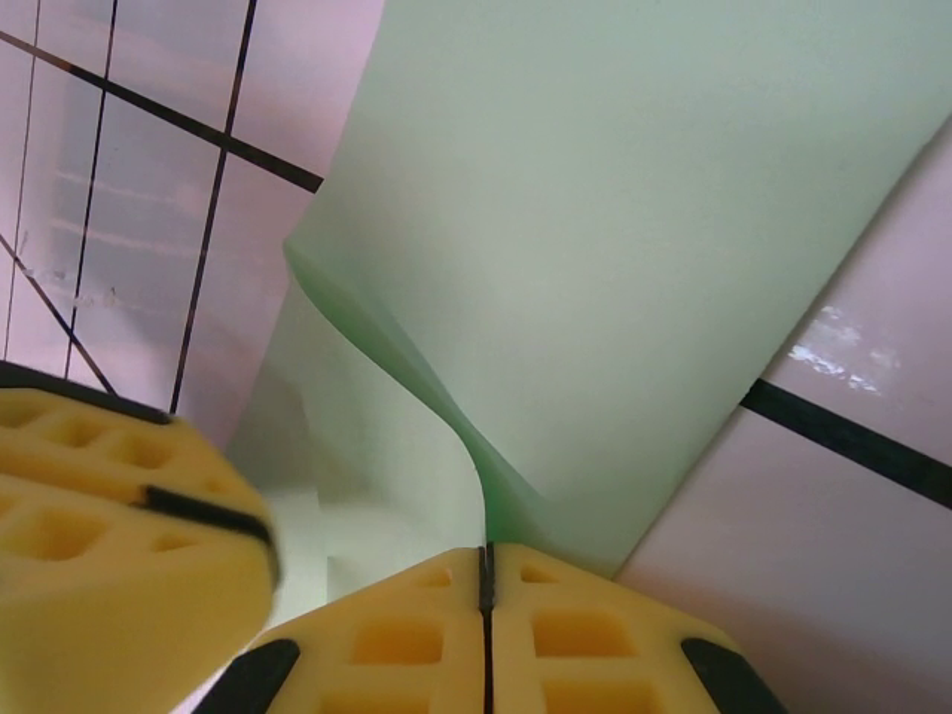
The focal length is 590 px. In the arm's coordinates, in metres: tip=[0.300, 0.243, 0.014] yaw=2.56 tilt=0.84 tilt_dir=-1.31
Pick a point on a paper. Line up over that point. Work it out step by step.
Paper: at (640, 253)
Going straight down, the gripper lands at: (507, 572)
Error right in the image ≈ 0.026 m
Error up in the image ≈ 0.048 m
Image right, in the arm's axes = (cos(yaw), sin(yaw)) = (cos(2.56), sin(2.56)) = (-0.836, 0.549)
Image up, in the arm's axes = (-sin(yaw), cos(yaw)) = (-0.549, -0.836)
Move = error right · image right + error up · image up = 0.026 · (-0.836, 0.549) + 0.048 · (-0.549, -0.836) = (-0.048, -0.026) m
Target = tip + move = (0.300, 0.243) + (-0.048, -0.026) = (0.252, 0.217) m
Length of the move = √((-0.048)² + (-0.026)²) = 0.055 m
Lined up before the move (within 0.02 m)? 0.055 ≥ 0.02, so no
